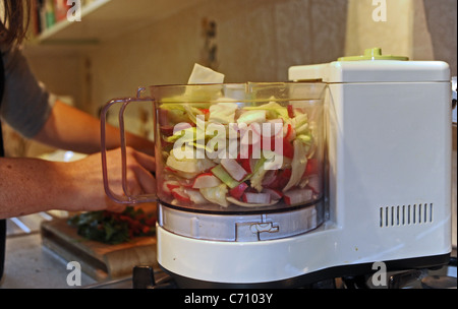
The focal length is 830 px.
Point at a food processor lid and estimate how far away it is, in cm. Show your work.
Location: (373, 70)
Opposite edges: (289, 70), (448, 68)
Size in pixels = sqrt((448 - 289)^2 + (70 - 68)^2) = 159 px
Physical size ≈ 17.2 cm
Distance = focal length * physical size / size in pixels = 830 * 17.2 / 159 = 89.8 cm
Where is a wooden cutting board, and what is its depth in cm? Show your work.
Location: (98, 251)
Opposite edges: (42, 238), (157, 264)
Size in pixels = sqrt((157 - 42)^2 + (264 - 238)^2) = 118 px
Physical size ≈ 17.0 cm
Distance = focal length * physical size / size in pixels = 830 * 17.0 / 118 = 119.6 cm
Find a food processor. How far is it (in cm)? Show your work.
Location: (300, 172)
Opposite edges: (114, 199), (450, 153)
Size in pixels = sqrt((450 - 114)^2 + (199 - 153)^2) = 339 px
Physical size ≈ 36.8 cm
Distance = focal length * physical size / size in pixels = 830 * 36.8 / 339 = 90.1 cm
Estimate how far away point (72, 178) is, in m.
1.054
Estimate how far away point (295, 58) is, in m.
1.427
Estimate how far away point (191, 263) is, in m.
0.890
